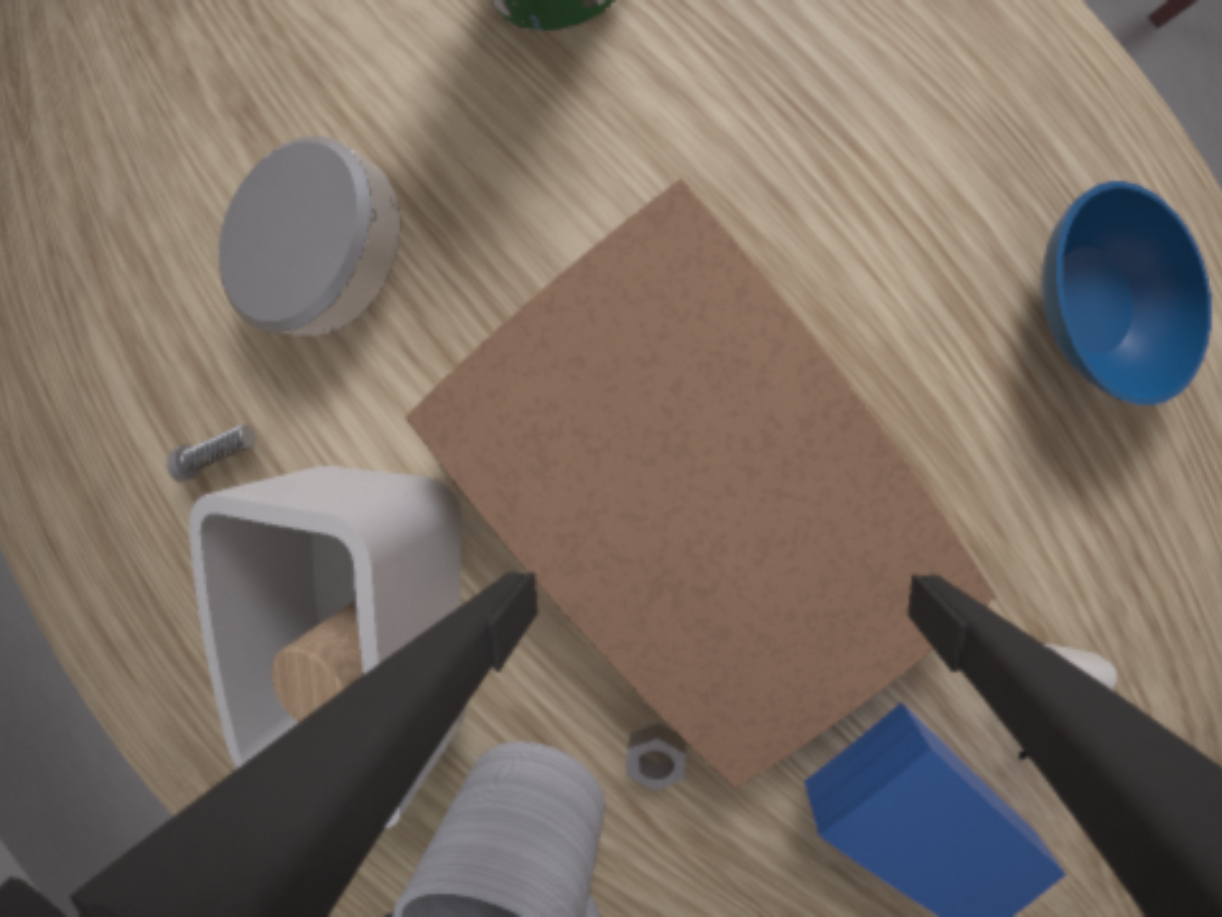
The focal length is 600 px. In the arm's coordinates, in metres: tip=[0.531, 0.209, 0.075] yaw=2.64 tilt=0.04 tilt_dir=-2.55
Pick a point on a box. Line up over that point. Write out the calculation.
Box: at (698, 487)
Going straight down, the gripper lands at: (714, 528)
Error right in the picture ≈ -0.005 m
Error up in the picture ≈ 0.014 m
Picture right, in the arm's axes = (cos(yaw), sin(yaw)) = (cos(2.64), sin(2.64)) = (-0.877, 0.481)
Picture up, in the arm's axes = (-sin(yaw), cos(yaw)) = (-0.481, -0.877)
Move = error right * picture right + error up * picture up = -0.005 * (-0.877, 0.481) + 0.014 * (-0.481, -0.877) = (-0.002, -0.015) m
Target = tip + move = (0.531, 0.209) + (-0.002, -0.015) = (0.529, 0.194) m
Distance to move = sqrt((-0.002)^2 + (-0.015)^2) = 0.015 m
Lined up already (within 0.02 m)? 0.015 < 0.02, so yes
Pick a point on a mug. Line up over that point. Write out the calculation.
Mug: at (512, 841)
Going straight down, the gripper lands at: (714, 528)
Error right in the picture ≈ -0.073 m
Error up in the picture ≈ -0.118 m
Picture right, in the arm's axes = (cos(yaw), sin(yaw)) = (cos(2.64), sin(2.64)) = (-0.877, 0.481)
Picture up, in the arm's axes = (-sin(yaw), cos(yaw)) = (-0.481, -0.877)
Move = error right * picture right + error up * picture up = -0.073 * (-0.877, 0.481) + (-0.118) * (-0.481, -0.877) = (0.121, 0.068) m
Target = tip + move = (0.531, 0.209) + (0.121, 0.068) = (0.652, 0.277) m
Distance to move = sqrt(0.121^2 + 0.068^2) = 0.139 m
Lined up already (within 0.02 m)? 0.139 >= 0.02, so no
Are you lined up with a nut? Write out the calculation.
Nut: at (655, 770)
Going straight down, the gripper lands at: (714, 528)
Error right in the picture ≈ -0.023 m
Error up in the picture ≈ -0.124 m
Picture right, in the arm's axes = (cos(yaw), sin(yaw)) = (cos(2.64), sin(2.64)) = (-0.877, 0.481)
Picture up, in the arm's axes = (-sin(yaw), cos(yaw)) = (-0.481, -0.877)
Move = error right * picture right + error up * picture up = -0.023 * (-0.877, 0.481) + (-0.124) * (-0.481, -0.877) = (0.080, 0.098) m
Target = tip + move = (0.531, 0.209) + (0.080, 0.098) = (0.611, 0.307) m
Distance to move = sqrt(0.080^2 + 0.098^2) = 0.127 m
Lined up (within 0.02 m)? 0.127 >= 0.02, so no
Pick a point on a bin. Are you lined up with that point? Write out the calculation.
Bin: at (314, 579)
Going straight down, the gripper lands at: (714, 528)
Error right in the picture ≈ -0.186 m
Error up in the picture ≈ -0.041 m
Picture right, in the arm's axes = (cos(yaw), sin(yaw)) = (cos(2.64), sin(2.64)) = (-0.877, 0.481)
Picture up, in the arm's axes = (-sin(yaw), cos(yaw)) = (-0.481, -0.877)
Move = error right * picture right + error up * picture up = -0.186 * (-0.877, 0.481) + (-0.041) * (-0.481, -0.877) = (0.183, -0.054) m
Target = tip + move = (0.531, 0.209) + (0.183, -0.054) = (0.714, 0.155) m
Distance to move = sqrt(0.183^2 + (-0.054)^2) = 0.191 m
Lined up (within 0.02 m)? 0.191 >= 0.02, so no
